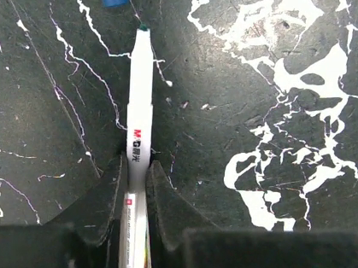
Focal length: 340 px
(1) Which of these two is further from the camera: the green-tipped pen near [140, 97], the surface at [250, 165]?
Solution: surface at [250, 165]
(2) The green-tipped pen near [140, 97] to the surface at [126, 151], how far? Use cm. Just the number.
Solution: 2.5
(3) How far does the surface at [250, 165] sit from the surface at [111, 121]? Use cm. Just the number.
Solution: 6.5
